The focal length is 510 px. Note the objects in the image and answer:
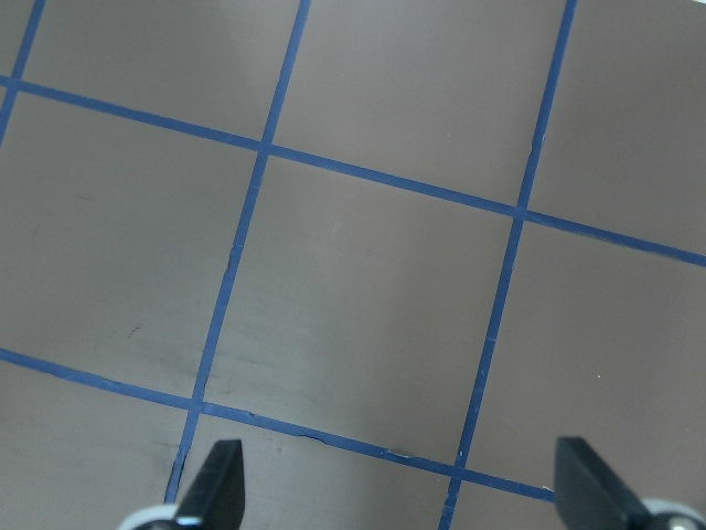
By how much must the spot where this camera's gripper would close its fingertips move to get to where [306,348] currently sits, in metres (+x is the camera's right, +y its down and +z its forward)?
(-0.059, 0.017, 0.299)

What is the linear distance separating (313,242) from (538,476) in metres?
0.291

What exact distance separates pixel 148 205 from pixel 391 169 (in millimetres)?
224

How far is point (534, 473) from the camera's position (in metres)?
0.456

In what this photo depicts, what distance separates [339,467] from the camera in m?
0.455

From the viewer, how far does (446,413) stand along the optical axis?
0.458 meters

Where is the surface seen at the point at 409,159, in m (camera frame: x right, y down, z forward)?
(0.048, -0.096, 0.469)

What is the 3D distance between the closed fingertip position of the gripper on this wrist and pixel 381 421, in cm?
30.8

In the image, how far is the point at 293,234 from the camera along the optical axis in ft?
1.526

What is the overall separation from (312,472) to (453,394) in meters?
0.144

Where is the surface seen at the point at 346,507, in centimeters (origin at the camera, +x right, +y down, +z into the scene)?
(-1.0, 21.6, 45.3)

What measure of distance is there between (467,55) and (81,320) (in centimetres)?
42.8

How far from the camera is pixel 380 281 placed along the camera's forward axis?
463mm

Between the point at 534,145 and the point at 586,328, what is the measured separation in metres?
0.174

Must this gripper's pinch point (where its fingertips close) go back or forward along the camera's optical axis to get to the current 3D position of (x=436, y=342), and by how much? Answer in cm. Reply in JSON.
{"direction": "forward", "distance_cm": 30.1}

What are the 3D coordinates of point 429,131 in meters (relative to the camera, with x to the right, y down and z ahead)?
(0.066, -0.122, 0.471)

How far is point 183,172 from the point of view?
46.7 cm

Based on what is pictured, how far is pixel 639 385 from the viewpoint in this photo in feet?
1.510

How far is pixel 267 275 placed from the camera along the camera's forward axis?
1.519 ft

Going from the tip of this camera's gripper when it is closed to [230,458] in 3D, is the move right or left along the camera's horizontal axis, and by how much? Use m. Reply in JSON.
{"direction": "left", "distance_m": 0.045}

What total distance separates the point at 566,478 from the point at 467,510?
1.173 feet

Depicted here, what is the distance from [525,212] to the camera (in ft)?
1.535
